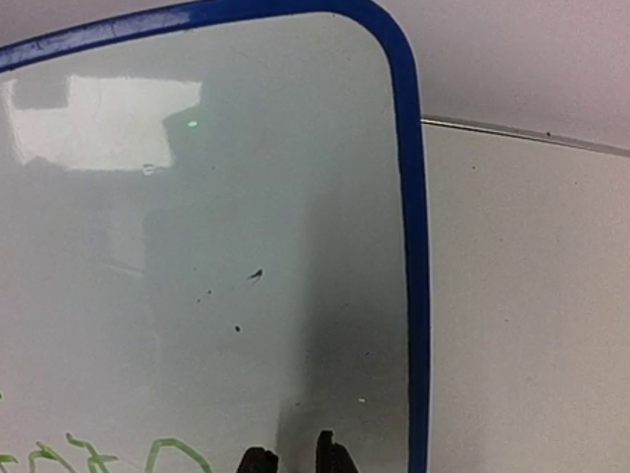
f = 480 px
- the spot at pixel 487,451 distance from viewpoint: 21.9 cm
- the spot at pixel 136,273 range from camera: 10.9 cm
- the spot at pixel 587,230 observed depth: 31.7 cm
